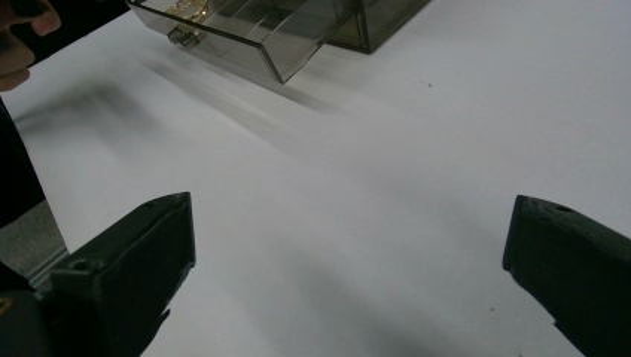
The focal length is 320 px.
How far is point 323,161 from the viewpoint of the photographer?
197mm

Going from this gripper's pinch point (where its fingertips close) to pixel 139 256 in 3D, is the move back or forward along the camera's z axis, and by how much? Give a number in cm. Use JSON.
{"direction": "back", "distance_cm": 4.9}

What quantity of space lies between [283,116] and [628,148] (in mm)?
190

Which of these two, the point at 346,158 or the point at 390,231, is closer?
the point at 390,231

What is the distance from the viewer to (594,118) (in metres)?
0.161

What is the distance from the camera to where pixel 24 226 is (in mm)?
1363

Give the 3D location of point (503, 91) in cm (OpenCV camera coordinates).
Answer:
(11.1, -5.1, 18.9)

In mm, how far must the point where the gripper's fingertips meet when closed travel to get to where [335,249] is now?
55

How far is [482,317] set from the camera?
0.124m

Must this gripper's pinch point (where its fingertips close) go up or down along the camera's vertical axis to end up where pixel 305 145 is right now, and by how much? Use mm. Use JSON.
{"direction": "up", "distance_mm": 28}

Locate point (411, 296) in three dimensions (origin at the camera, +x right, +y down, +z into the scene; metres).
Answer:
(0.041, 0.050, 0.136)

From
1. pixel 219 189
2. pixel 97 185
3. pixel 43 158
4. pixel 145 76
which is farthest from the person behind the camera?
pixel 145 76

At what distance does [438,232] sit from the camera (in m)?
0.149

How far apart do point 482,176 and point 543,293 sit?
0.304 ft

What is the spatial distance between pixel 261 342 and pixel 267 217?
6.5 cm

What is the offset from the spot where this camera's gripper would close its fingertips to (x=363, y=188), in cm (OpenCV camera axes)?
(1.8, -0.1, 6.4)

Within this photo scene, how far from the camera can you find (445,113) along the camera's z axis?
192 mm

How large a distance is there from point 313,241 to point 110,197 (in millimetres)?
166

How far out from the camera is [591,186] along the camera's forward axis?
141 mm

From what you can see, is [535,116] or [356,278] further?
[535,116]

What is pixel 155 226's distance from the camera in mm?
69

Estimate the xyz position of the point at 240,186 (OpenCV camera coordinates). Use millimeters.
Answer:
(-47, 5, 204)

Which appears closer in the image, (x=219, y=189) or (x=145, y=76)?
(x=219, y=189)

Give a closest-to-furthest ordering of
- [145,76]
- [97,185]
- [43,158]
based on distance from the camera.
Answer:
[97,185] → [43,158] → [145,76]

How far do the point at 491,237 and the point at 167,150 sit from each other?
0.740 feet

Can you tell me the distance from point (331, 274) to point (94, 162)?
0.234m

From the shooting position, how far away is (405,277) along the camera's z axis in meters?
0.141
